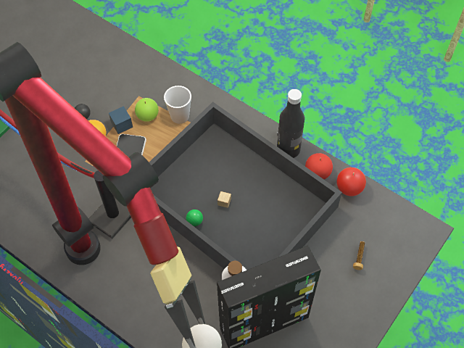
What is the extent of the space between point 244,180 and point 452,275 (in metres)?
1.082

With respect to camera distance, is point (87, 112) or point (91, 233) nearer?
point (91, 233)

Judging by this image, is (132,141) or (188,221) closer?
(188,221)

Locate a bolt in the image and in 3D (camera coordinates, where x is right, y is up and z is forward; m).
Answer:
[359,257], at (0.294, -0.193, 1.649)

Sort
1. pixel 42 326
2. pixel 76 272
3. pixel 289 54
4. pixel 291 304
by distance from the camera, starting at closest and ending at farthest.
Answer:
pixel 291 304
pixel 76 272
pixel 42 326
pixel 289 54

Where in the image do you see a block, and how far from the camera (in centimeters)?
(120, 119), 181.2 centimeters

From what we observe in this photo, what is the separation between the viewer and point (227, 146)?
1.818m

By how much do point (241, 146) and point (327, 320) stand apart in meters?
0.492

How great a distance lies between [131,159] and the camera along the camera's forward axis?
1146 mm

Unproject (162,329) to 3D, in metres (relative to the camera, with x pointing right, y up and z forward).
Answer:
(-0.153, -0.344, 1.584)

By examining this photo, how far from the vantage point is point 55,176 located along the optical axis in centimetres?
131.4

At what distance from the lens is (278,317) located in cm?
149.7

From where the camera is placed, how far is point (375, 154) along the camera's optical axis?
2.738m

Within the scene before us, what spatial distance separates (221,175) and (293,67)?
1.285 metres

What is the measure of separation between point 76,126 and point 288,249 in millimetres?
672

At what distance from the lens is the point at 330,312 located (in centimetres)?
160.1

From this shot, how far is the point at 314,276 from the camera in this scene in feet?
4.491

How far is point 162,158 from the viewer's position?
1.733 m

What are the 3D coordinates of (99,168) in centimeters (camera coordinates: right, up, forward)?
(-20.7, 0.9, 112.3)
